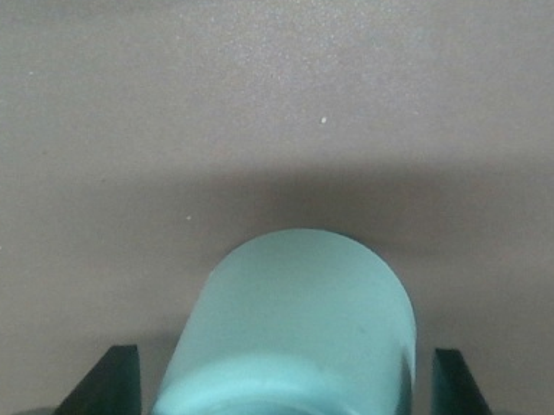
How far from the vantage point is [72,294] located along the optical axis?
0.669ft

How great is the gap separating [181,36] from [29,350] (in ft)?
0.404

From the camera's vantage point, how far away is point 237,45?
18.2 centimetres

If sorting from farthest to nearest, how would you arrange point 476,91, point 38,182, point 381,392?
point 38,182, point 476,91, point 381,392

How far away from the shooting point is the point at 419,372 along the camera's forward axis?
0.190 metres

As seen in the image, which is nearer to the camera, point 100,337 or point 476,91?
point 476,91

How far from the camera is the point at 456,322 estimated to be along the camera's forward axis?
18.6 cm

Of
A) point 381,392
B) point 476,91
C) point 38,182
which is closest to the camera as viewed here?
point 381,392

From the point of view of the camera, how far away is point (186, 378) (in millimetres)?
118

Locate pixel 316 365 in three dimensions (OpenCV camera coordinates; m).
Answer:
(0.008, 0.031, 0.114)

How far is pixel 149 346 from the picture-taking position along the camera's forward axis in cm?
20.3

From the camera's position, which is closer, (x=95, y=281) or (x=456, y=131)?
(x=456, y=131)

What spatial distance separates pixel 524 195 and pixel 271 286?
0.090m

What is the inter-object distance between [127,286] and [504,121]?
13.9 cm

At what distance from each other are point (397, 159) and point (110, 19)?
106mm

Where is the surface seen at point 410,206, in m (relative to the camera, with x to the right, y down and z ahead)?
(0.044, 0.000, 0.182)

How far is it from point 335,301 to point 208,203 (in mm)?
68

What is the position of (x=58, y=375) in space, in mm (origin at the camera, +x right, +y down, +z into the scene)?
(-77, 59, 210)

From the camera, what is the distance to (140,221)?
19.6 cm

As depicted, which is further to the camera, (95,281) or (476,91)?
(95,281)

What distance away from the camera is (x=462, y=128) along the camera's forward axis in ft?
0.576

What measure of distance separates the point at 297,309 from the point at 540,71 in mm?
110

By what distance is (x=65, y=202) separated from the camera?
0.199m
